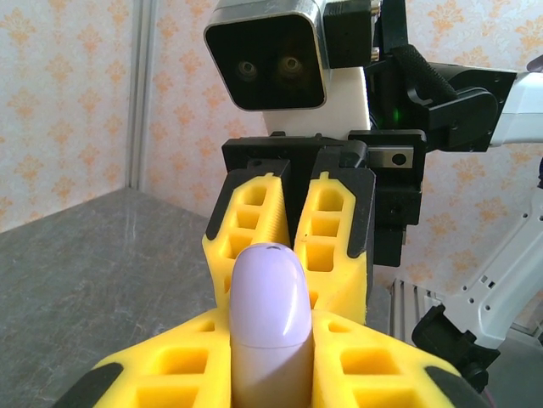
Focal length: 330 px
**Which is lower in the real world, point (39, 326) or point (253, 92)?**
Point (39, 326) is lower.

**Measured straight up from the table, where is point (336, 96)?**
Its height is 0.383 m.

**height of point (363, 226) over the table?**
It's 0.348 m up.

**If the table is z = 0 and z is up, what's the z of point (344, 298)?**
It's 0.329 m up.

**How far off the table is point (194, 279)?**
It's 0.000 m up.

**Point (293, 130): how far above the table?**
Its height is 0.361 m.

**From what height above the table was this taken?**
It's 0.393 m up.

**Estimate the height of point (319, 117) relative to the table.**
Its height is 0.371 m.

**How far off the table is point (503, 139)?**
Its height is 0.376 m.

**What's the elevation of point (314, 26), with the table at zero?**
It's 0.406 m up.

